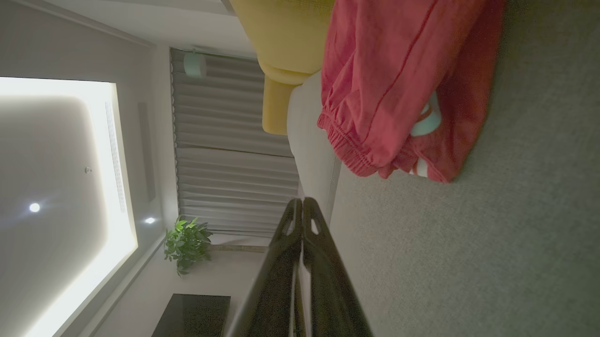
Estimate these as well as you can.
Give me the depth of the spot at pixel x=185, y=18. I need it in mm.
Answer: 1722
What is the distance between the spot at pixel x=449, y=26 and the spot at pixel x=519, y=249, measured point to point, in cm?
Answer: 12.0
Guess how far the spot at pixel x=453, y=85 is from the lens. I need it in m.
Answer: 0.144
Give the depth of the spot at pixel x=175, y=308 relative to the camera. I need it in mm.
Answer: 2710
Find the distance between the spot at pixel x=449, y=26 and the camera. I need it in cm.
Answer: 11.3
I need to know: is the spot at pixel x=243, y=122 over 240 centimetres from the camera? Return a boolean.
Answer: True
